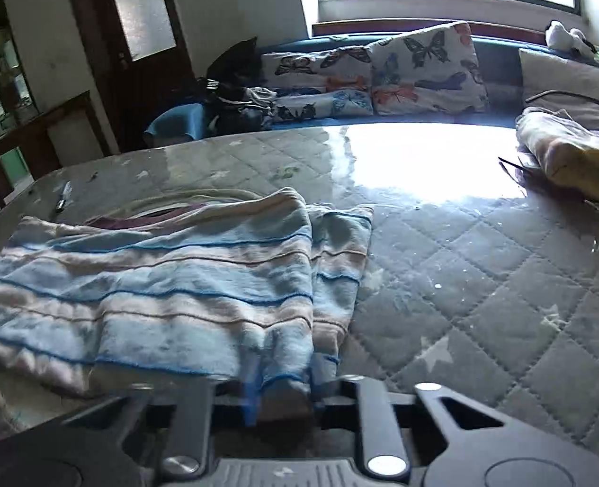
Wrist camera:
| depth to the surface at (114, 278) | 269 millimetres |
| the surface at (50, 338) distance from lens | 224 millimetres |
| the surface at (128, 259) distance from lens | 294 millimetres |
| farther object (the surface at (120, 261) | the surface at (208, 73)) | The surface at (208, 73) |
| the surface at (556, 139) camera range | 288 millimetres |
